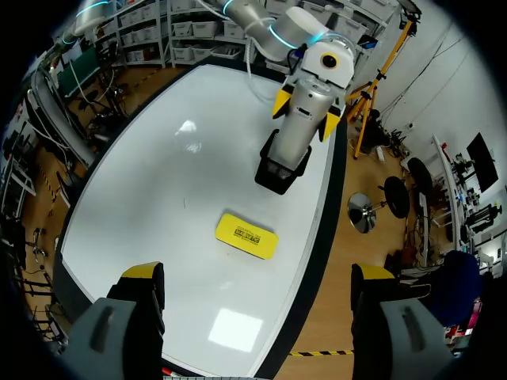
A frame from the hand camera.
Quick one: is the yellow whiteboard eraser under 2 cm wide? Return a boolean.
False
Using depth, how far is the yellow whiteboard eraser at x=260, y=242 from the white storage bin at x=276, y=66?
188 cm.
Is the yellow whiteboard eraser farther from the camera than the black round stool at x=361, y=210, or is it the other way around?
The black round stool.
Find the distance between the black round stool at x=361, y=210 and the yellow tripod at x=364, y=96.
109 cm.
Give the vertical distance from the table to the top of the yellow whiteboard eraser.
3 cm.
